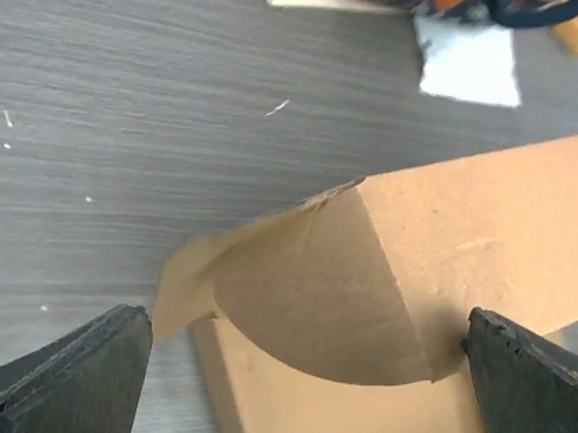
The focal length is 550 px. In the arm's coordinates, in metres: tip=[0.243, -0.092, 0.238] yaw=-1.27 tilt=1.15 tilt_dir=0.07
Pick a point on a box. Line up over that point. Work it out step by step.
Box: at (333, 302)
Going straight down, the gripper lands at: (261, 325)
Offset right in the image ~ 0.012 m
Offset up in the image ~ 0.005 m
Image right, in the arm's axes = (cos(yaw), sin(yaw)) = (cos(-1.27), sin(-1.27)) = (0.296, -0.955)
Image up, in the arm's axes = (-sin(yaw), cos(yaw)) = (0.955, 0.296)
Move = offset right * image right + offset up * image up = 0.012 * (0.296, -0.955) + 0.005 * (0.955, 0.296) = (0.008, -0.010) m
Target = tip + move = (0.243, -0.092) + (0.008, -0.010) = (0.251, -0.102) m
Distance to move = sqrt(0.008**2 + (-0.010)**2) = 0.013 m
Lined up to begin with (within 0.02 m)? 0.013 < 0.02, so yes
